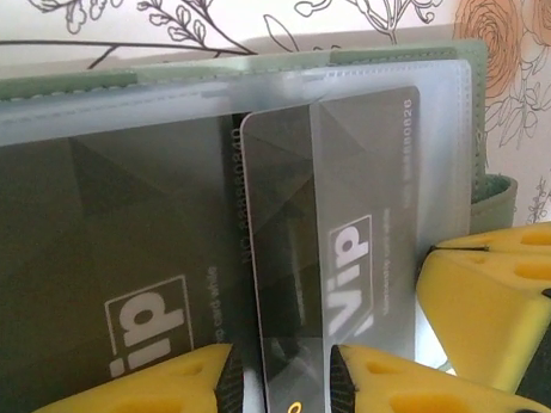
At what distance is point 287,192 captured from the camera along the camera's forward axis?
91mm

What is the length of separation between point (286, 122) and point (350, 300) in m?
0.048

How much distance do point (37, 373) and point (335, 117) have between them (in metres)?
0.070

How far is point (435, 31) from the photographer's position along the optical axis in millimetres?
128

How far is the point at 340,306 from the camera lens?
0.109 meters

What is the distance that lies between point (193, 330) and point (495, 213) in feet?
0.330

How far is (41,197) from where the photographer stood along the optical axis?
66mm

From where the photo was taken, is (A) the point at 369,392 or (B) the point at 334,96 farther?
(B) the point at 334,96

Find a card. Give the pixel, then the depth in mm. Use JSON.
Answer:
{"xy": [298, 266], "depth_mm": 97}

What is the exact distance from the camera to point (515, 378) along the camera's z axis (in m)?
0.098

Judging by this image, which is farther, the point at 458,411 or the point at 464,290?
the point at 464,290

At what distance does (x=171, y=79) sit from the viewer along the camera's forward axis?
0.082 meters

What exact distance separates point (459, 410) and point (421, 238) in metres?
0.062

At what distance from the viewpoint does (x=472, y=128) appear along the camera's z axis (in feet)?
0.430

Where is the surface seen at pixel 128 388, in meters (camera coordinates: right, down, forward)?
(-0.023, 0.028, 0.073)

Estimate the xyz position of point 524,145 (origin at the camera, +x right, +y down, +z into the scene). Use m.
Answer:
(0.090, -0.022, 0.167)

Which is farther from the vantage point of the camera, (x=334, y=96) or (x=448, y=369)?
(x=448, y=369)

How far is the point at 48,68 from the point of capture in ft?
0.245
